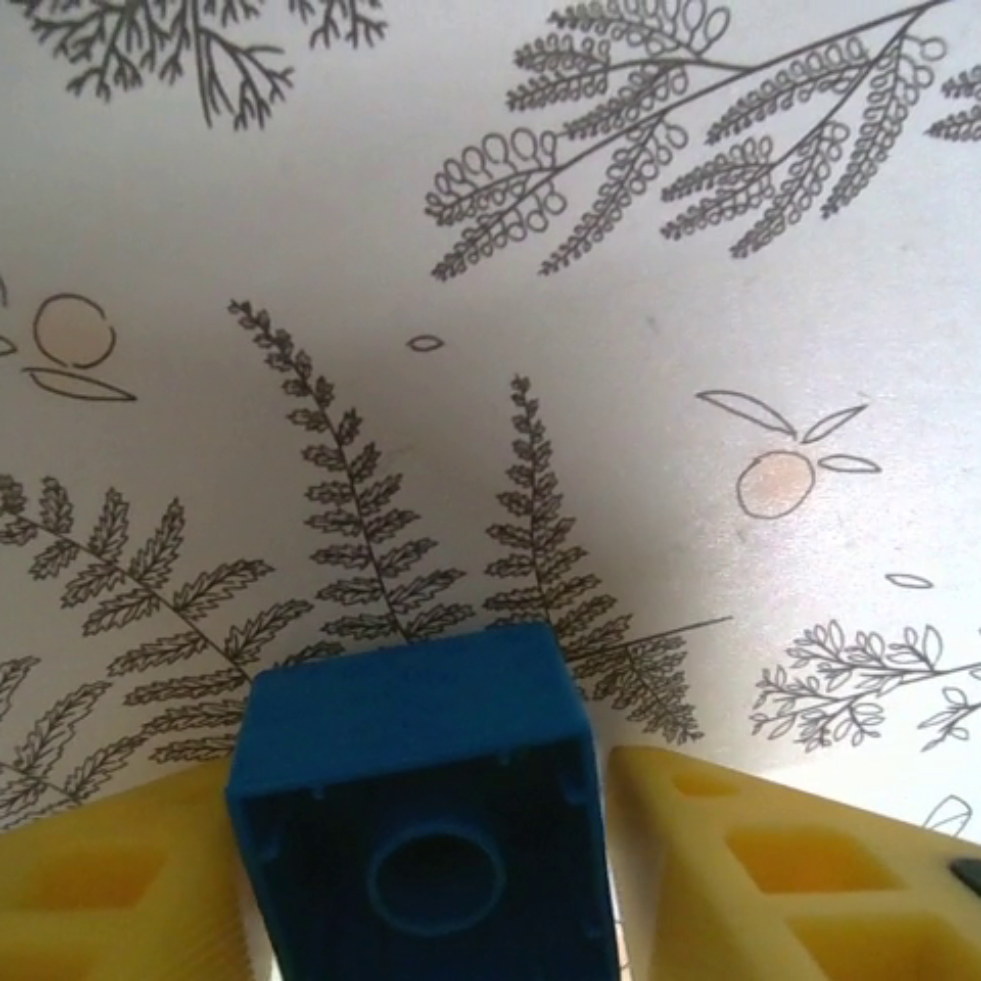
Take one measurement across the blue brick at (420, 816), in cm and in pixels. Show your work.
Real span: about 3.1 cm
Endpoints: (235, 835), (599, 799)
Span in the image = sqrt((599 - 235)^2 + (835 - 799)^2) = 366 px
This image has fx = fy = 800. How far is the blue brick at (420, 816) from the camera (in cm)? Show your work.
Depth = focal length * real span / span in the image = 800 * 3.1 / 366 = 6.8 cm
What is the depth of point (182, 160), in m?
0.071
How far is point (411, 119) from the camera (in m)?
0.072
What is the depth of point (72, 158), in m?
0.071
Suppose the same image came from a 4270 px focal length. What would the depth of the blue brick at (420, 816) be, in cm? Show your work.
Depth = focal length * real span / span in the image = 4270 * 3.1 / 366 = 36.2 cm
